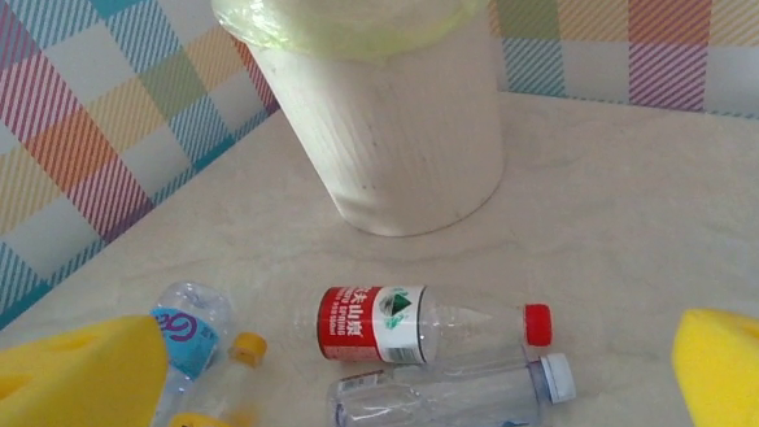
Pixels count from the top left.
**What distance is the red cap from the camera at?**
The depth of the red cap is 40 centimetres.

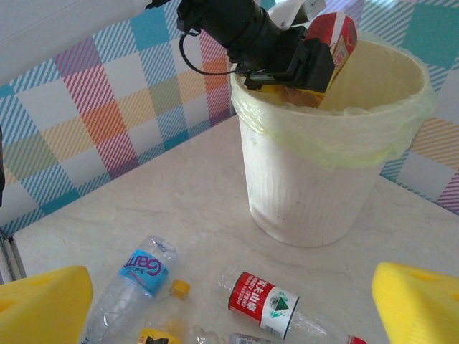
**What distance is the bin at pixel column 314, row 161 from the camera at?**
The depth of the bin is 35 centimetres.

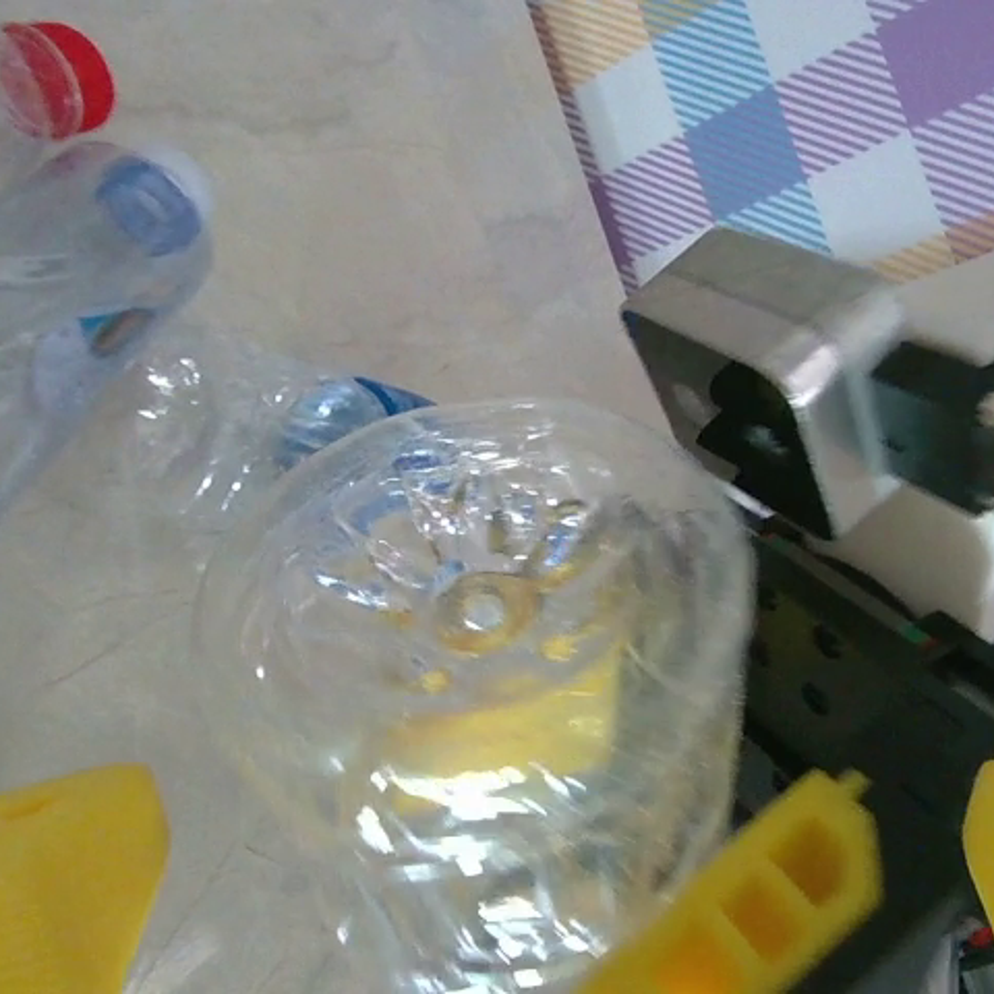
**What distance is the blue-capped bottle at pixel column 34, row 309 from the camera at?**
The depth of the blue-capped bottle at pixel column 34, row 309 is 21 centimetres.

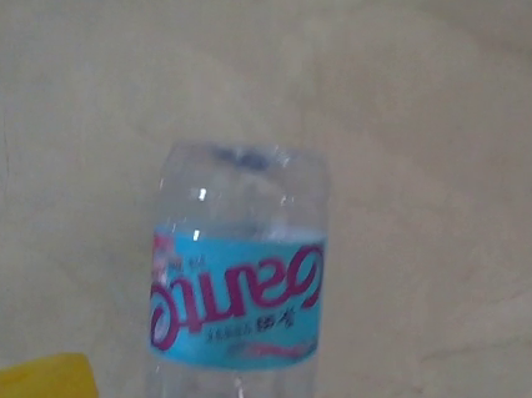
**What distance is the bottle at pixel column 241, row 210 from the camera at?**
The depth of the bottle at pixel column 241, row 210 is 18 centimetres.

